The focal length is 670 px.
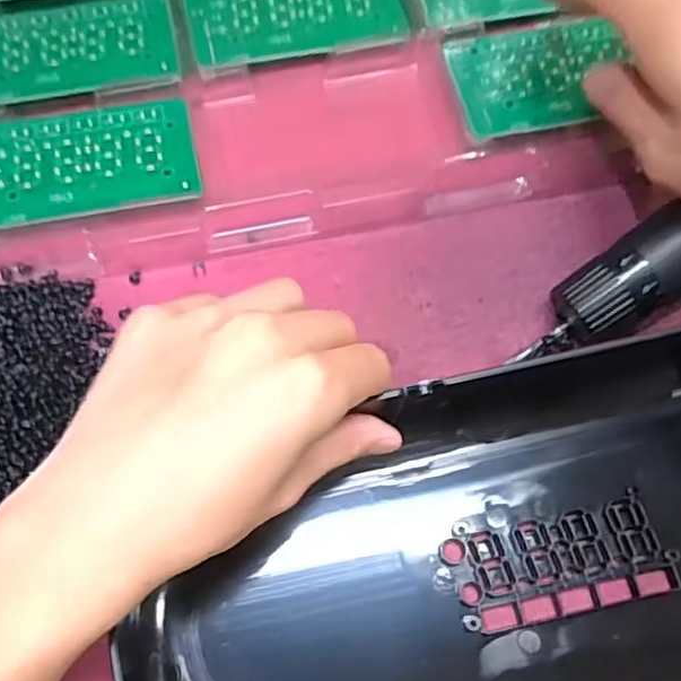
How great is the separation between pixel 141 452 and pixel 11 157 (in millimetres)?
198

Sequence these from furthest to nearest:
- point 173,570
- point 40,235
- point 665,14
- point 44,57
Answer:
point 44,57 → point 40,235 → point 665,14 → point 173,570

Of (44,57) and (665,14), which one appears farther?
(44,57)

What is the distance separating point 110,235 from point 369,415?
0.492 feet

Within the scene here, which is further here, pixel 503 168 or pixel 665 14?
pixel 503 168

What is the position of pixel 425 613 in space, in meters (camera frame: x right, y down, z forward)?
(0.033, 0.108, 0.254)

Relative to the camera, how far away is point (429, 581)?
25.8 centimetres

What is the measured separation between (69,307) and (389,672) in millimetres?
207

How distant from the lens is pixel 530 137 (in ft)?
1.139

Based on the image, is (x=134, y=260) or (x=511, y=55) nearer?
(x=134, y=260)

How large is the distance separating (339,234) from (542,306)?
0.096m

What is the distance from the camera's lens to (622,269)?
0.294 meters

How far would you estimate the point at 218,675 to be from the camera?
0.768ft

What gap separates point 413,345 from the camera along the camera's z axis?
0.998 feet

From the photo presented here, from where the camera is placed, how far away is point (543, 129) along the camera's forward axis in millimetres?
348

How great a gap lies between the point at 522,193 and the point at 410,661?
219mm

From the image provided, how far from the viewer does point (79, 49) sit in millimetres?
348

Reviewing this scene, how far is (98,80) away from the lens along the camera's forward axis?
342 millimetres

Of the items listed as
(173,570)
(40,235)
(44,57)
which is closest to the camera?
(173,570)

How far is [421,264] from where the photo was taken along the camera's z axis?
32.2 centimetres

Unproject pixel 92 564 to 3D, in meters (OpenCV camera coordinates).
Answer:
(-0.072, 0.064, 0.177)

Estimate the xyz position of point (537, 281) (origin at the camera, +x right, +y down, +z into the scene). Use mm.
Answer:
(85, -22, 325)

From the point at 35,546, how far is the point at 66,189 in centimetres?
18.8
